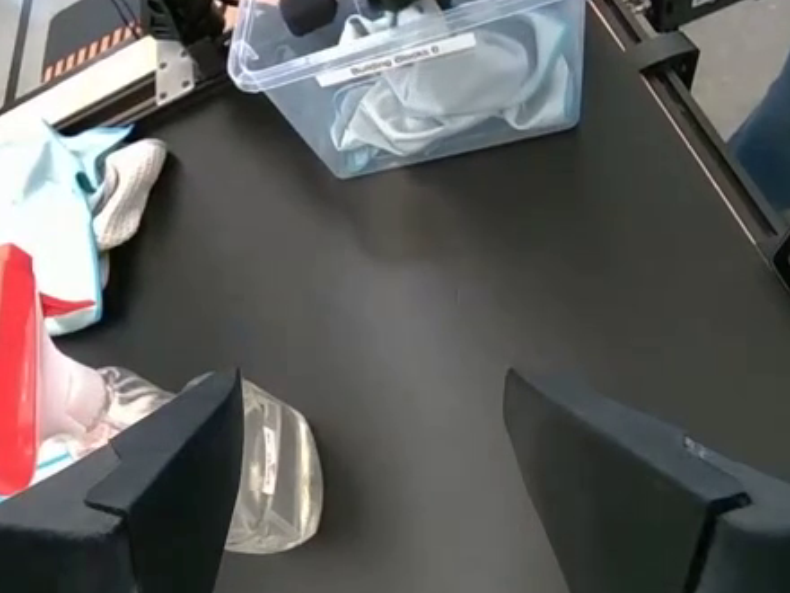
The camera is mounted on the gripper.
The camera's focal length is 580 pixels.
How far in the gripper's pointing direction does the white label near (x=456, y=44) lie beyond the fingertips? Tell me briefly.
Roughly 12.3 in.
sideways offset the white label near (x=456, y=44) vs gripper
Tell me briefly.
Probably 3.0 in right.
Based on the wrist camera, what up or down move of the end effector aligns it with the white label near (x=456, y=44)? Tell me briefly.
A correction of 3.3 in up.
